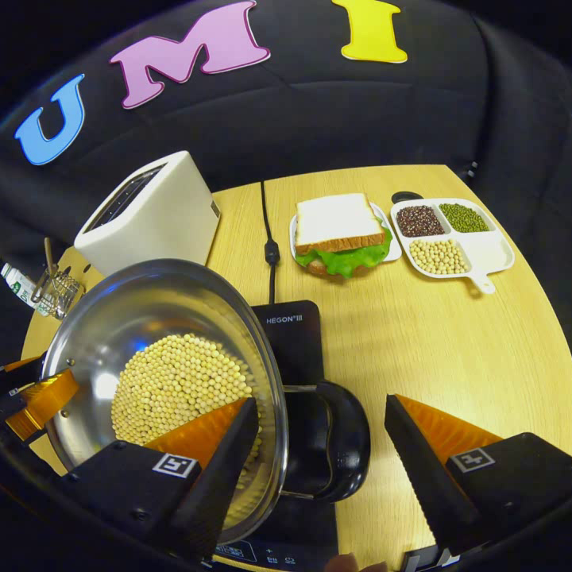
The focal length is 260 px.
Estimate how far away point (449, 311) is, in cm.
24.8
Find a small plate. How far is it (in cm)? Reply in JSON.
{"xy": [396, 247], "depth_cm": 29.5}
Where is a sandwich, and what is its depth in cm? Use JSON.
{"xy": [343, 237], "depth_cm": 26.9}
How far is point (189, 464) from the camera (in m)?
0.062
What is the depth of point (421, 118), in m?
0.468
